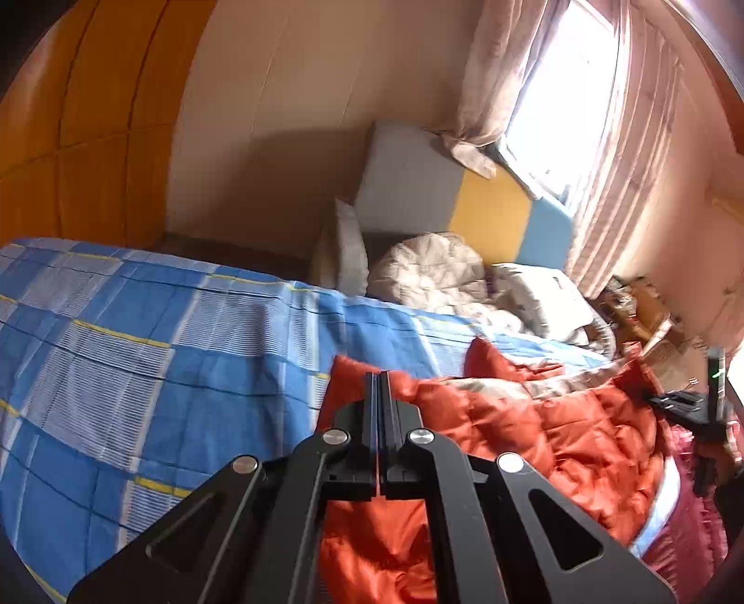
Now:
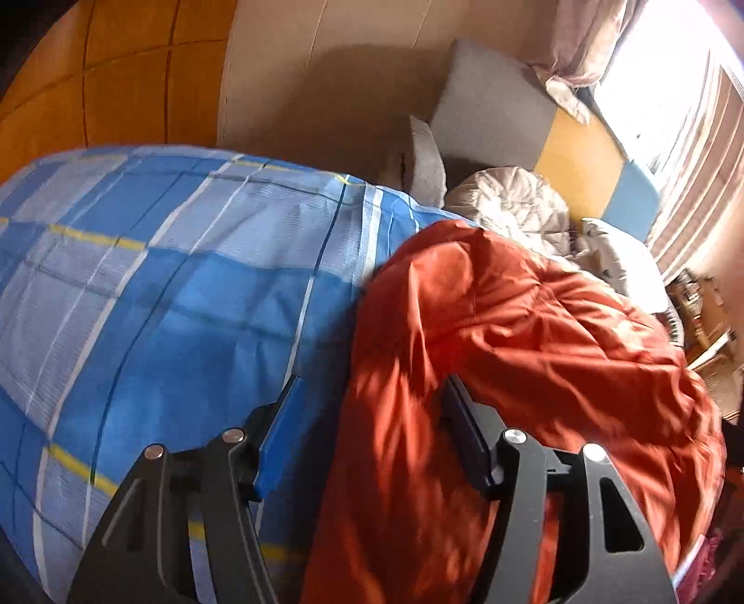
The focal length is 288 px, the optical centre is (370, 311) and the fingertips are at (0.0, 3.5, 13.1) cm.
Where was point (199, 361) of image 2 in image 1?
[234, 419]
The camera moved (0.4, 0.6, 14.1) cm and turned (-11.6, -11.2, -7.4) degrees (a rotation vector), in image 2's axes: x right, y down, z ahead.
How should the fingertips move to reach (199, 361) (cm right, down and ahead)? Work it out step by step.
Match in image 1: (234, 419)
Lens distortion: too large to triangulate
Depth ≈ 13.6 cm
Right of the camera ≈ -9.4 cm
Down from the camera ≈ 2.8 cm
Offset = (right, down, depth) − fingertips = (-9.4, 2.8, 13.6) − (0.0, 3.5, 13.1) = (-9.4, -0.7, 0.5) cm
Between the fingers? no
